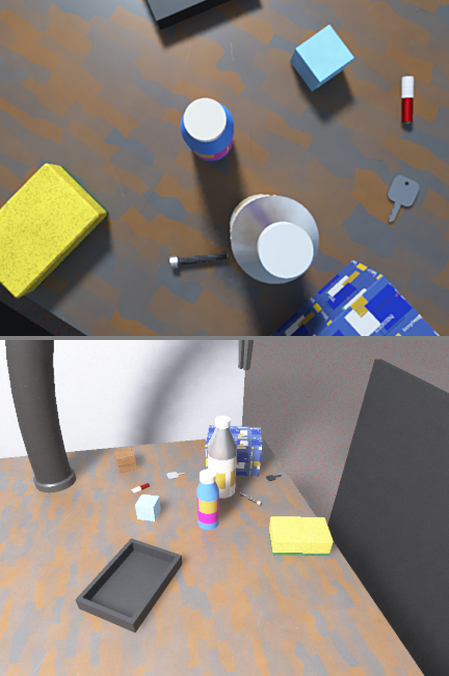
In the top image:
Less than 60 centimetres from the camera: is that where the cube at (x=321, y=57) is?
Yes
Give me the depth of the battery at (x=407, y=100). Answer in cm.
About 42.3 centimetres
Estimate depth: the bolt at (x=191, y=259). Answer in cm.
About 41.7 centimetres
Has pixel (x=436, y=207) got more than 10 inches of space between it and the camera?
Yes
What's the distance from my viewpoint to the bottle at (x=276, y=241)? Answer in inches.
About 9.5 inches
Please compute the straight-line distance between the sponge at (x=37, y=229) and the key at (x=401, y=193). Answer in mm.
About 345 millimetres
